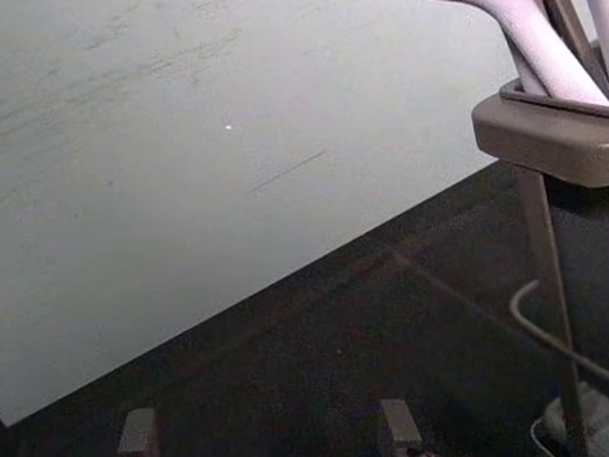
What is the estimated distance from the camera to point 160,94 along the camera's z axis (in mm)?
643

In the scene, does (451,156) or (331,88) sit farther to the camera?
(451,156)

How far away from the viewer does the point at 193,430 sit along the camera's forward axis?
0.35 meters

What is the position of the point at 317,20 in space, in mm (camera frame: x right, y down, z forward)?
(15, -256, 692)

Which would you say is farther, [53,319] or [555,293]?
[53,319]

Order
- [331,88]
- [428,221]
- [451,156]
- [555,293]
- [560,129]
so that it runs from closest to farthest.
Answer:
[560,129] → [555,293] → [428,221] → [331,88] → [451,156]

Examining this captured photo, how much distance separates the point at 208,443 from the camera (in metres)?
0.33

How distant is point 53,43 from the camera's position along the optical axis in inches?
22.70

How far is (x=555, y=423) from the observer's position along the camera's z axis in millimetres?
269

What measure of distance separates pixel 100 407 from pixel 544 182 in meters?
0.33

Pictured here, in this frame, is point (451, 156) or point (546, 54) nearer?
point (546, 54)

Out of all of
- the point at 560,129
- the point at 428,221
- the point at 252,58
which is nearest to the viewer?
the point at 560,129

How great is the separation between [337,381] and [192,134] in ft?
1.38

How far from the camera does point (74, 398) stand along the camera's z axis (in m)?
0.41

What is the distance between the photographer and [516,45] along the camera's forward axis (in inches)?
6.66

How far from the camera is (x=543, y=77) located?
17.0 cm

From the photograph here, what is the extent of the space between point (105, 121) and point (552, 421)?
0.53m

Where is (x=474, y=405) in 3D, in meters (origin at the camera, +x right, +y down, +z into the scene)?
(0.084, 0.088, 0.298)

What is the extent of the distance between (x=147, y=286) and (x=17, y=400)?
0.22 m

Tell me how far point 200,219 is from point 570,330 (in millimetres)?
562

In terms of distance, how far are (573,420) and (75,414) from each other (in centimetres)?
31.8

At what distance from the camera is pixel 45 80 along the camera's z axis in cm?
58.6

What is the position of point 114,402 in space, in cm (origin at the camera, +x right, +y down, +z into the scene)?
(-13.3, 12.2, 38.9)
